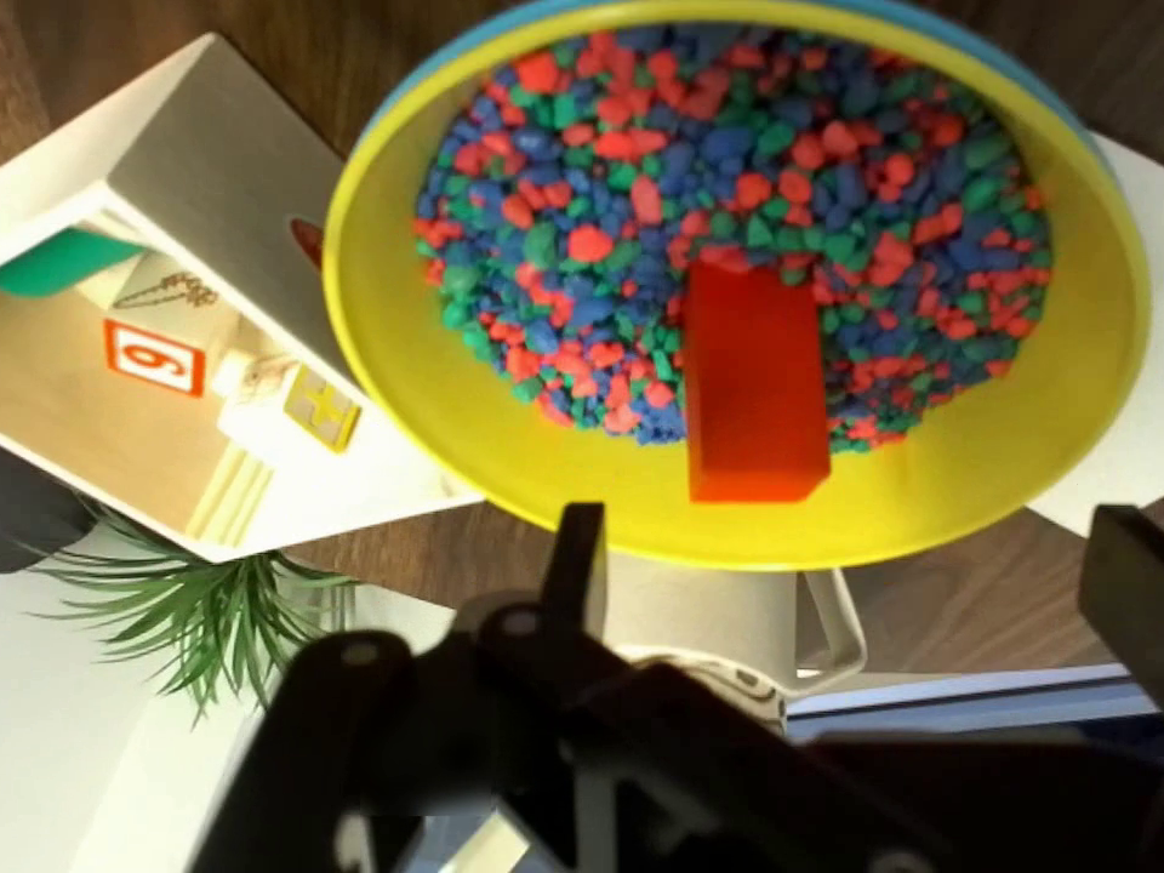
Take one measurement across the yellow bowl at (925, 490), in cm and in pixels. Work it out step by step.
Physical size: about 16.6 cm
Edges: (324, 284), (1147, 284)
Apparent size = 1147 - 324 = 823 px
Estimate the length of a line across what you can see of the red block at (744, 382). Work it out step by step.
Physical size: about 3.2 cm
Edges: (685, 386), (822, 379)
Apparent size = sqrt((822 - 685)^2 + (386 - 379)^2) = 137 px
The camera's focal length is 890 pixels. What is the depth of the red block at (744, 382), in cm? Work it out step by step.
Depth = focal length * physical size / apparent size = 890 * 3.2 / 137 = 20.8 cm
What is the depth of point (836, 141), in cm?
17.5
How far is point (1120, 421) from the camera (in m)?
0.287
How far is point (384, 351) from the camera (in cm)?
21.7
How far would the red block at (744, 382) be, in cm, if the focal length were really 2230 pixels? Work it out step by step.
Depth = focal length * physical size / apparent size = 2230 * 3.2 / 137 = 52.1 cm
